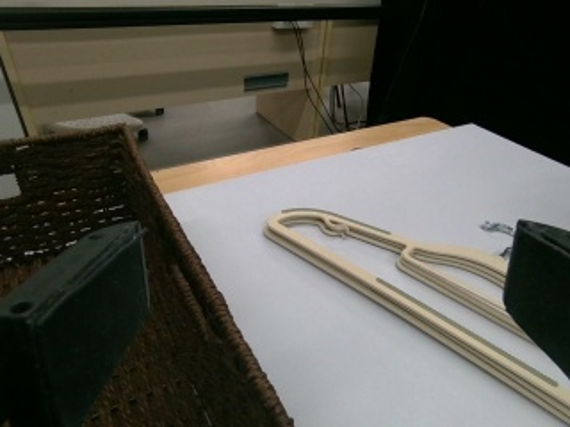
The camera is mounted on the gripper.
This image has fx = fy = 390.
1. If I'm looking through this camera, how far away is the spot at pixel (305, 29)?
roughly 158.1cm
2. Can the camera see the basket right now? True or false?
true
